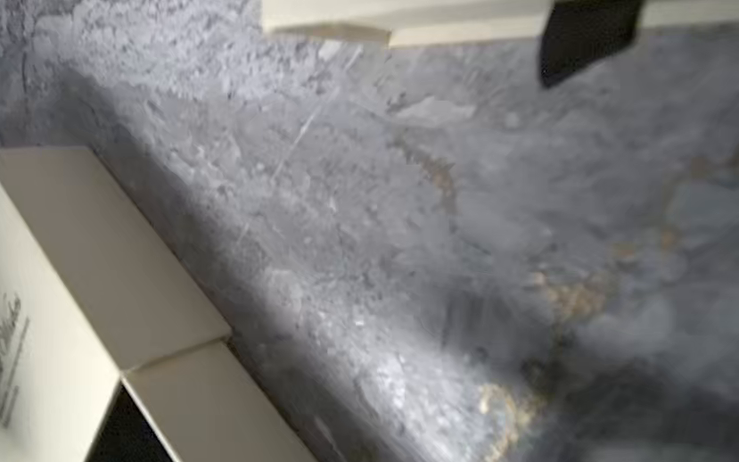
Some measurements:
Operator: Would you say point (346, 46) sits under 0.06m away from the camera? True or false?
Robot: False
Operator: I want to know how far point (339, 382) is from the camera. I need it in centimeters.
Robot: About 13.3cm
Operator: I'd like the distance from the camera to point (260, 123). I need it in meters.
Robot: About 0.136m
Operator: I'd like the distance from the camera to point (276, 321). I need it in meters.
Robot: About 0.140m
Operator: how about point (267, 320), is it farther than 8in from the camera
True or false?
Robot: False
